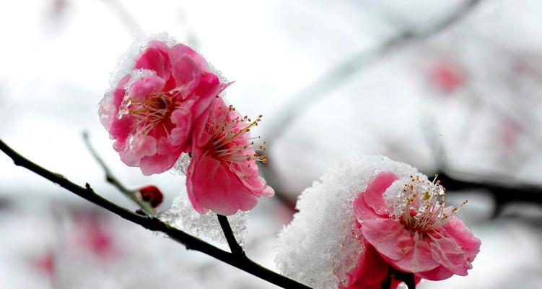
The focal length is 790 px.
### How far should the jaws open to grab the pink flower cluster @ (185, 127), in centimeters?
Approximately 2.3 cm.

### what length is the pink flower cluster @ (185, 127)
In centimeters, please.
Approximately 3.5 cm.

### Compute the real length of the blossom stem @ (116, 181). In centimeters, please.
Approximately 2.3 cm.

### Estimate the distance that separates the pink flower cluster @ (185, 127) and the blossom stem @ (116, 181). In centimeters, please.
Approximately 4.0 cm.

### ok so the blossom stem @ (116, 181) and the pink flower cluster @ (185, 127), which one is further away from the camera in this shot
The blossom stem.

